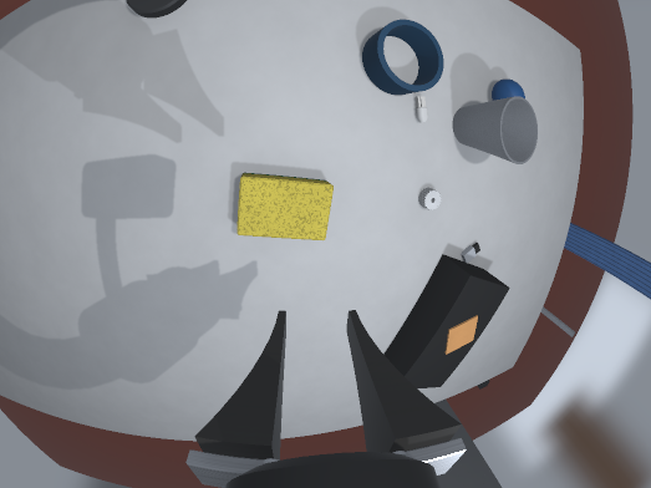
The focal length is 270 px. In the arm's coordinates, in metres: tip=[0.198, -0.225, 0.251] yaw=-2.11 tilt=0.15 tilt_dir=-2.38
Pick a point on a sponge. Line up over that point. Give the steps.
Sponge: pixel (284, 207)
Spot straight below the gripper: (285, 221)
Error right in the image ≈ -0.002 m
Error up in the image ≈ 0.016 m
Image right, in the arm's axes = (cos(yaw), sin(yaw)) = (cos(-2.11), sin(-2.11)) = (-0.513, -0.858)
Image up, in the arm's axes = (-sin(yaw), cos(yaw)) = (0.858, -0.513)
Move = error right * image right + error up * image up = -0.002 * (-0.513, -0.858) + 0.016 * (0.858, -0.513) = (0.015, -0.006) m
Target = tip + move = (0.198, -0.225) + (0.015, -0.006) = (0.213, -0.231) m
Length of the move = sqrt(0.015^2 + (-0.006)^2) = 0.016 m
Lined up before moving (within 0.02 m)? 0.016 < 0.02, so yes
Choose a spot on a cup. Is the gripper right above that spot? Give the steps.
Cup: pixel (487, 128)
Spot straight below the gripper: (285, 221)
Error right in the image ≈ 0.234 m
Error up in the image ≈ 0.124 m
Image right, in the arm's axes = (cos(yaw), sin(yaw)) = (cos(-2.11), sin(-2.11)) = (-0.513, -0.858)
Image up, in the arm's axes = (-sin(yaw), cos(yaw)) = (0.858, -0.513)
Move = error right * image right + error up * image up = 0.234 * (-0.513, -0.858) + 0.124 * (0.858, -0.513) = (-0.014, -0.264) m
Target = tip + move = (0.198, -0.225) + (-0.014, -0.264) = (0.184, -0.489) m
Length of the move = sqrt((-0.014)^2 + (-0.264)^2) = 0.264 m
Lined up (within 0.02 m)? 0.264 >= 0.02, so no
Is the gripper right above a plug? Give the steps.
Plug: pixel (421, 108)
Spot straight below the gripper: (285, 221)
Error right in the image ≈ 0.178 m
Error up in the image ≈ 0.141 m
Image right, in the arm's axes = (cos(yaw), sin(yaw)) = (cos(-2.11), sin(-2.11)) = (-0.513, -0.858)
Image up, in the arm's axes = (-sin(yaw), cos(yaw)) = (0.858, -0.513)
Move = error right * image right + error up * image up = 0.178 * (-0.513, -0.858) + 0.141 * (0.858, -0.513) = (0.030, -0.225) m
Target = tip + move = (0.198, -0.225) + (0.030, -0.225) = (0.228, -0.450) m
Length of the move = sqrt(0.030^2 + (-0.225)^2) = 0.227 m
Lined up (within 0.02 m)? 0.227 >= 0.02, so no
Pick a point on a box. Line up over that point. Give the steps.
Box: pixel (441, 314)
Spot straight below the gripper: (285, 221)
Error right in the image ≈ 0.230 m
Error up in the image ≈ -0.149 m
Image right, in the arm's axes = (cos(yaw), sin(yaw)) = (cos(-2.11), sin(-2.11)) = (-0.513, -0.858)
Image up, in the arm's axes = (-sin(yaw), cos(yaw)) = (0.858, -0.513)
Move = error right * image right + error up * image up = 0.230 * (-0.513, -0.858) + (-0.149) * (0.858, -0.513) = (-0.246, -0.121) m
Target = tip + move = (0.198, -0.225) + (-0.246, -0.121) = (-0.048, -0.346) m
Length of the move = sqrt((-0.246)^2 + (-0.121)^2) = 0.274 m
Lined up before moving (within 0.02 m)? 0.274 >= 0.02, so no
